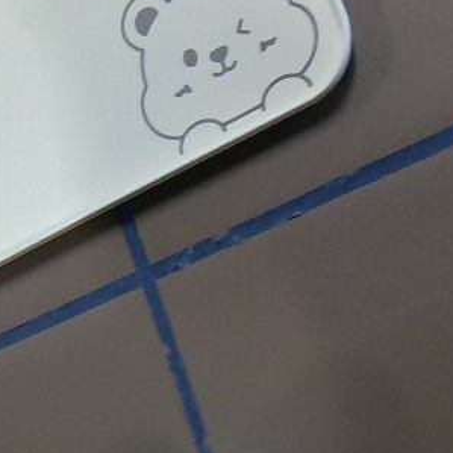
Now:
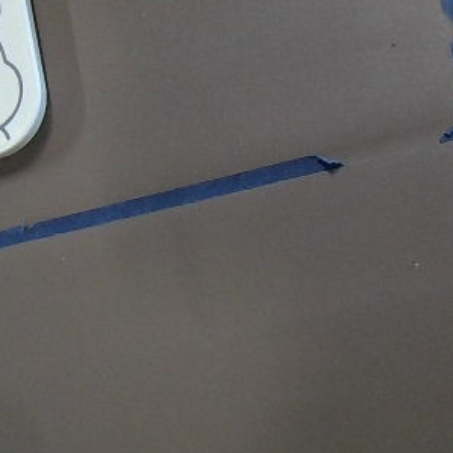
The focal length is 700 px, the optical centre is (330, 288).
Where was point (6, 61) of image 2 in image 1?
[292, 2]
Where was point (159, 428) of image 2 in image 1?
out of view
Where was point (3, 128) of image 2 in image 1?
[303, 74]
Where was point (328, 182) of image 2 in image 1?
out of view
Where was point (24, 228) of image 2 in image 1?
[345, 176]
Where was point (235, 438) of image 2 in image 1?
out of view
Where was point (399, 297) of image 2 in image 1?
out of view
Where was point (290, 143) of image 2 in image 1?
out of view
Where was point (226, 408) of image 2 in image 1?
out of view
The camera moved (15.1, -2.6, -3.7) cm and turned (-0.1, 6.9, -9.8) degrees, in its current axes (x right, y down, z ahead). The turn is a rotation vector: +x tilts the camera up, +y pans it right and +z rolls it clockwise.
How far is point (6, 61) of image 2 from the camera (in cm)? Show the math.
Same point in image 1: (292, 2)
Lens distortion: small
With the camera's turn undone = (292, 2) rotated by (0.1, -6.9, 9.8) degrees = (257, -12)
Parallax in x = 257 - 6 = 251 px
Pixels from centre = 257 - 330 = -73 px
Depth = (focal length · move right - pixels from centre · move ahead) / parallax = (700 · 15.1 - (-73) · (-3.7)) / 251 = (10570 - 270.1) / 251 = 10299.9 / 251 = 41.0 cm
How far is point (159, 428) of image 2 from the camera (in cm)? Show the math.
Same point in image 1: out of view, so can't triangulate
Estimated depth ≈ 38.8 cm
